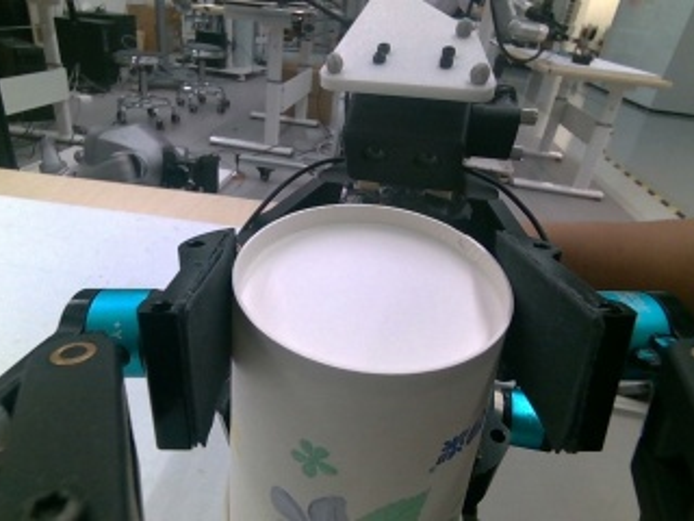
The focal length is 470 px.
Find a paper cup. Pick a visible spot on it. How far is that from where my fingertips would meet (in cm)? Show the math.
Where the fingertips would meet: pixel (361, 291), depth ≈ 11.4 cm
Paper cup: pixel (374, 296), depth ≈ 9.1 cm
Forward = object depth - fingertip depth = 9.1 - 11.4 = -2.3 cm
Right of the fingertips ≈ 0.1 cm
Down from the fingertips ≈ 0.0 cm
Distance = √(forward² + right² + down²) = √((-2.3)² + 0.1² + 0.0²) = 2.3 cm
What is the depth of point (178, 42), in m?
4.518
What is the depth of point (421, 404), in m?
0.078
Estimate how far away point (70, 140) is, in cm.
243.0
